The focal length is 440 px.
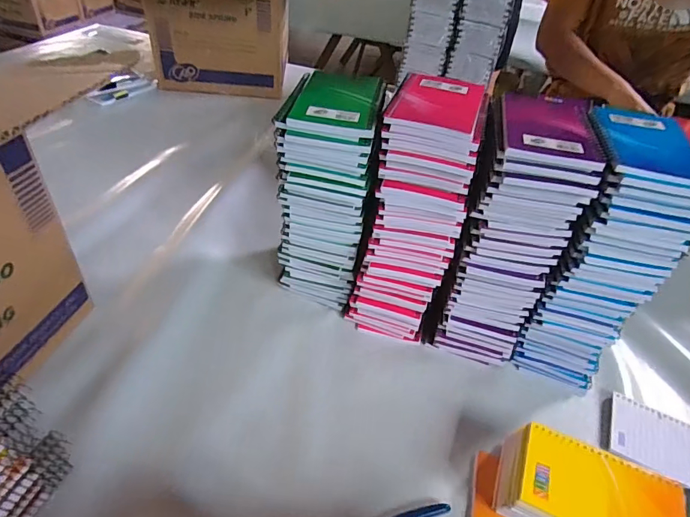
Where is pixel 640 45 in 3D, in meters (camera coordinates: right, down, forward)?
(0.688, -0.497, 1.027)

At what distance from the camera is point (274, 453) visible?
1.469 feet

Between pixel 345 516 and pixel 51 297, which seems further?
pixel 51 297

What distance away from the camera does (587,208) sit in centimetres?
41.4

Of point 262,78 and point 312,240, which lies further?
point 262,78

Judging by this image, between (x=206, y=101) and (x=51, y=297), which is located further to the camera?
(x=206, y=101)

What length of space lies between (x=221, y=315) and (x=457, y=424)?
31.0 cm

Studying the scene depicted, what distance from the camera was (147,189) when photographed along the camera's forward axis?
0.774 meters

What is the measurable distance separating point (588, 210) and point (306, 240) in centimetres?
29.5

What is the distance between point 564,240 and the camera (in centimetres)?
43.4

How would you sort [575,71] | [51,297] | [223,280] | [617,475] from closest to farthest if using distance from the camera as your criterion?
[617,475] < [51,297] < [223,280] < [575,71]

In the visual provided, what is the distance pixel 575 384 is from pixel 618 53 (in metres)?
0.906

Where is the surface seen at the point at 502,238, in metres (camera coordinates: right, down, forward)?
(0.159, -0.020, 0.446)

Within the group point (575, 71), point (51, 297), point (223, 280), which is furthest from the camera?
point (575, 71)

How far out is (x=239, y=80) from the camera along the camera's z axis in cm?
105.9

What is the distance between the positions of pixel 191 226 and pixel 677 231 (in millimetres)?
618

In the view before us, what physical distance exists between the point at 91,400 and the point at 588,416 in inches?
21.40

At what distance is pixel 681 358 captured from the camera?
0.583 metres

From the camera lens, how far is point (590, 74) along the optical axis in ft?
3.205

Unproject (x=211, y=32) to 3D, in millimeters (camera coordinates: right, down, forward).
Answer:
(-301, -510, 993)

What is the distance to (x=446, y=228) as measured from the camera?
1.487 feet

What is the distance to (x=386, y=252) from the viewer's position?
0.487m

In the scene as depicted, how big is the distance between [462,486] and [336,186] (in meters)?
0.325
